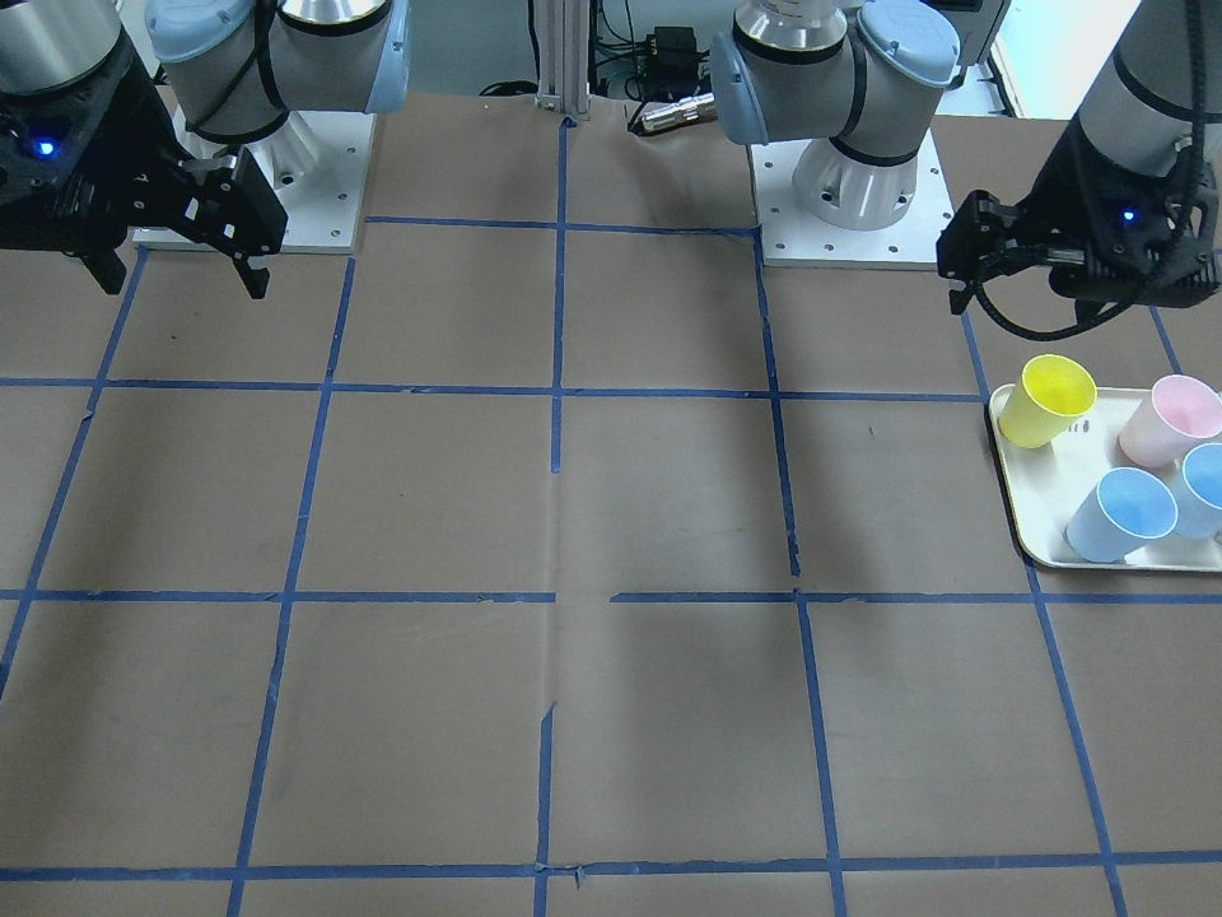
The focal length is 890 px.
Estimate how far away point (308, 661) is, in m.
0.807
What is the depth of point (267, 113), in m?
0.987
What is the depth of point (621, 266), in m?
1.062
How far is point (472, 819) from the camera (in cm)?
74.7
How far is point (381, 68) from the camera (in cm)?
91.8
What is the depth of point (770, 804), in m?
0.767
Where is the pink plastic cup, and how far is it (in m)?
(1181, 412), 0.937 m
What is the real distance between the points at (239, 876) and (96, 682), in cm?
22.7
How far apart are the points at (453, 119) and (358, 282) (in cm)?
29.1
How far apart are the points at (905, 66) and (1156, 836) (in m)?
0.770
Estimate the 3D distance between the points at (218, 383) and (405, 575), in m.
0.308
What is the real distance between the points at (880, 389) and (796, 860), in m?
0.505
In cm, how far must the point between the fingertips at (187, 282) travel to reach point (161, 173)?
10.6
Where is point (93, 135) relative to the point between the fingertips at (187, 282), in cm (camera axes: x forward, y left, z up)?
-14.0, -2.4, 4.1
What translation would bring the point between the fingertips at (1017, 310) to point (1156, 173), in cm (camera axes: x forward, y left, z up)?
-17.0, 0.1, 4.3
